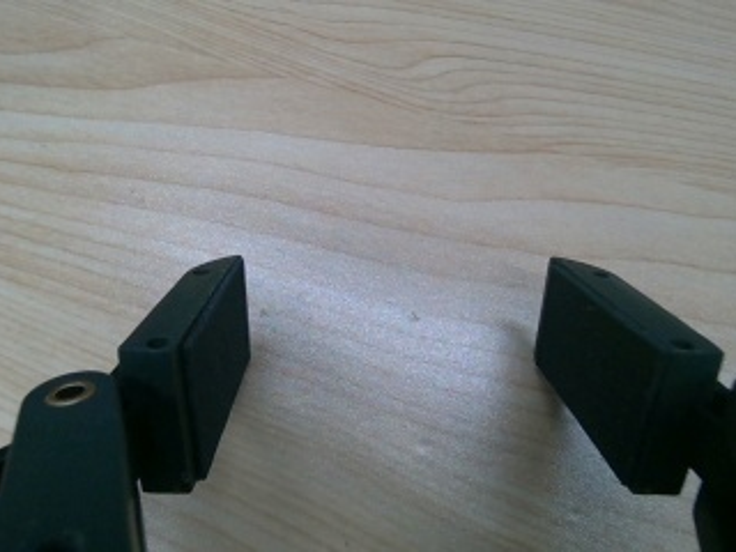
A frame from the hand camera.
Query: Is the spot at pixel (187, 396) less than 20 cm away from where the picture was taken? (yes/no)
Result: yes
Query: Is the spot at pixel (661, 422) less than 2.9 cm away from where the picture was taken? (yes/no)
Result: no
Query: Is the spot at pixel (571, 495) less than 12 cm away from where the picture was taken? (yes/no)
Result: yes
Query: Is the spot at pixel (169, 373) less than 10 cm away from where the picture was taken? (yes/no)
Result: yes
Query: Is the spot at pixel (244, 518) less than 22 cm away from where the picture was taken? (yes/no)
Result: yes
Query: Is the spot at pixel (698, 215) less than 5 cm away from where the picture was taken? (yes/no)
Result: no
